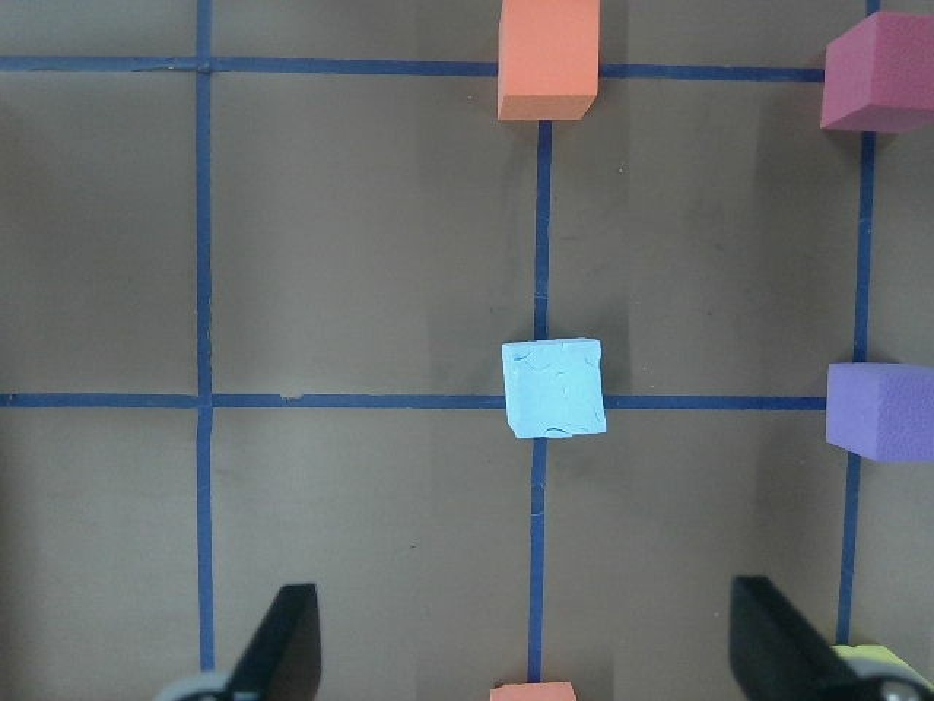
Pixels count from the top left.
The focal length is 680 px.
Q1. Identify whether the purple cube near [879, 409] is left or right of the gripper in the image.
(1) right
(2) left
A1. 1

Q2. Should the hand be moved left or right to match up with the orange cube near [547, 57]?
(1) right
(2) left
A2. 1

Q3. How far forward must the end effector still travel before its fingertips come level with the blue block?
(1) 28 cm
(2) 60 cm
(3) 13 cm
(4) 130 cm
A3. 1

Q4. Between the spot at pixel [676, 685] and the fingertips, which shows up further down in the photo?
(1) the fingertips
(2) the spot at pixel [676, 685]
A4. 2

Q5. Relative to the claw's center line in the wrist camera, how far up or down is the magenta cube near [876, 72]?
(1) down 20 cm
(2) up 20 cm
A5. 2

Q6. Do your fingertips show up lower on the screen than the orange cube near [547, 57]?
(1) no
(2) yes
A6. 2

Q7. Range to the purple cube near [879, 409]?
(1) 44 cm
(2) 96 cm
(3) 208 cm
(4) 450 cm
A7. 1

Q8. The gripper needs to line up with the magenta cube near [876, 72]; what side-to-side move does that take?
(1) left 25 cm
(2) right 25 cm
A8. 2

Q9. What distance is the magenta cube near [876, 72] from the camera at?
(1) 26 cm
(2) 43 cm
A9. 2

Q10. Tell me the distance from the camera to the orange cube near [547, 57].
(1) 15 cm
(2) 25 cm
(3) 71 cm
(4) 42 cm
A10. 4

